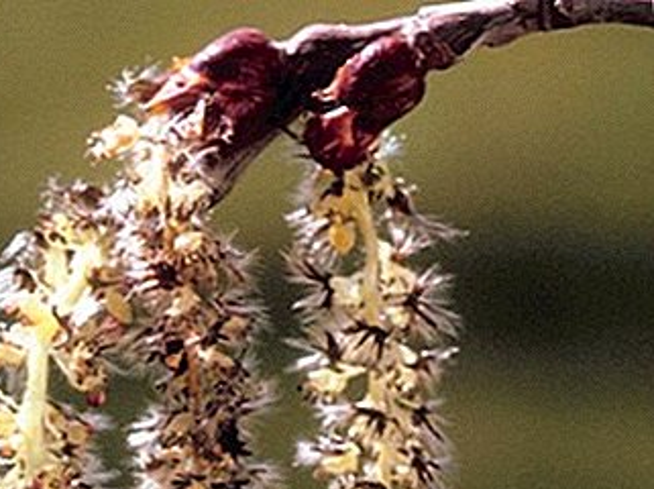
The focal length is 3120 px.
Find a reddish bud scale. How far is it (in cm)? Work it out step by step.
Location: (371, 96)
Edges: (314, 157), (428, 35)
Apparent span = sqrt((428 - 314)**2 + (157 - 35)**2) = 167 px
True span ~ 1.0 cm
Distance = focal length * true span / apparent span = 3120 * 1.0 / 167 = 18.7 cm
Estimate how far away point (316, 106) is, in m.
0.195
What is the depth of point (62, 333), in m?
0.190
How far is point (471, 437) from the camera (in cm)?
22.7
